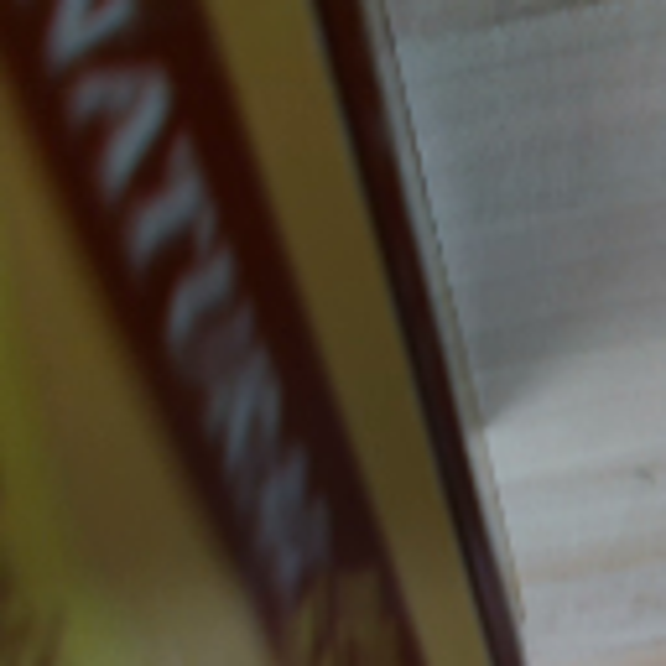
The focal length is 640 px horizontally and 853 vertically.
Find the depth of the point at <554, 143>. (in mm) About 155 millimetres
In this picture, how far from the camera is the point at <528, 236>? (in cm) About 16.5 centimetres
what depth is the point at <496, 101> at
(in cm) About 15.1 centimetres
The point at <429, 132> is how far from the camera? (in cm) About 15.3 centimetres
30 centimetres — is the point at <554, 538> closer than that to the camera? Yes
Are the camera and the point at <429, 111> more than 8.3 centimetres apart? Yes
